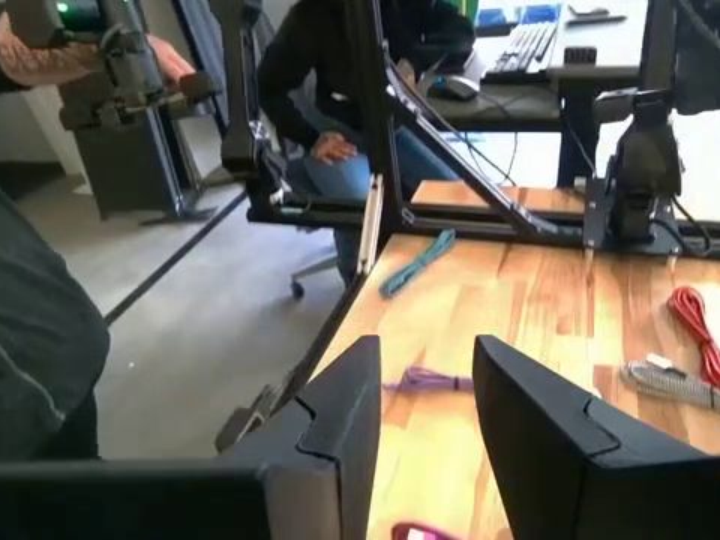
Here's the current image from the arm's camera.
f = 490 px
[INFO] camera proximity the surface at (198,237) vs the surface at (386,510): the surface at (386,510)
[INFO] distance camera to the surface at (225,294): 2.14 metres
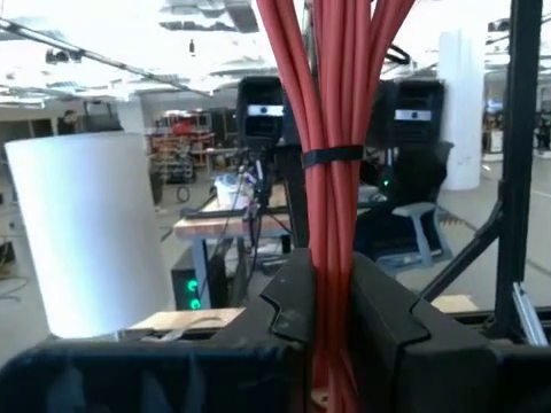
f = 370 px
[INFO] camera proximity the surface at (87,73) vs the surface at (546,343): the surface at (546,343)
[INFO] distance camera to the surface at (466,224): 3.69 metres
